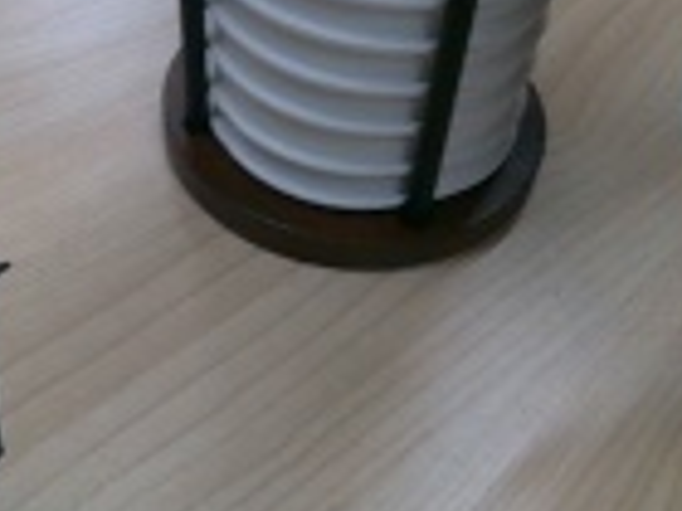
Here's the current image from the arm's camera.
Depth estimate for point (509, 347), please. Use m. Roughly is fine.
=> 0.26
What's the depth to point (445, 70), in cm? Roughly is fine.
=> 23
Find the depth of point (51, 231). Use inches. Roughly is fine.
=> 11
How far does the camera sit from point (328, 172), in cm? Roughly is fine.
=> 26
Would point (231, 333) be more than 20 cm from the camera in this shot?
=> Yes
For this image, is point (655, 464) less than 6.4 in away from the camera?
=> No
